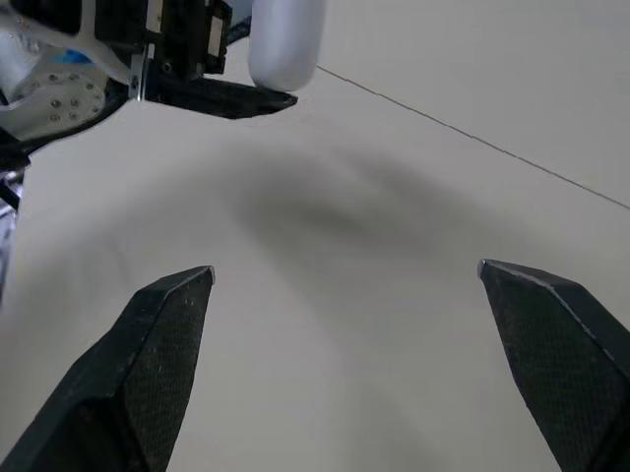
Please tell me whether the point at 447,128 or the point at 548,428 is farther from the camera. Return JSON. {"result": "point at 447,128"}
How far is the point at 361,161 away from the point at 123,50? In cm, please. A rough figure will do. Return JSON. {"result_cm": 18}
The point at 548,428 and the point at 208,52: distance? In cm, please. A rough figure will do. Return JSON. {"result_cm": 21}
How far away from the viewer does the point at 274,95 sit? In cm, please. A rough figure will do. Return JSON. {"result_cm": 19}
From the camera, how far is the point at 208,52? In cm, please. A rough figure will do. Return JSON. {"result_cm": 20}
